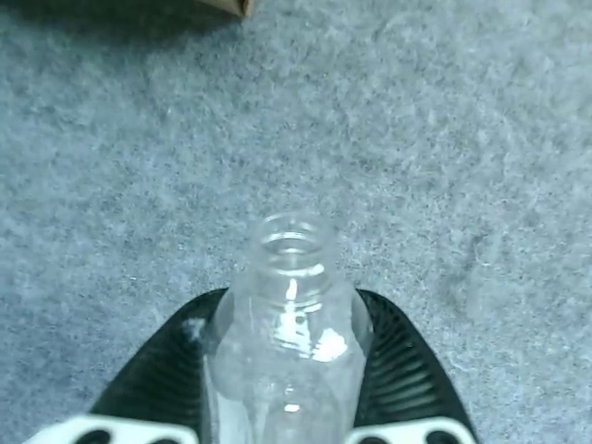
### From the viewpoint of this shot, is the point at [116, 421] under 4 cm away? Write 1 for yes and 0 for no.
0

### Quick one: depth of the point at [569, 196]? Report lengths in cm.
18.8 cm

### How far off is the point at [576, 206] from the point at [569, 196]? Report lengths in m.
0.006 m

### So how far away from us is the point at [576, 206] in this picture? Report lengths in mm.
189 mm

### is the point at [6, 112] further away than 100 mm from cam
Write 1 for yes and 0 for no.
1

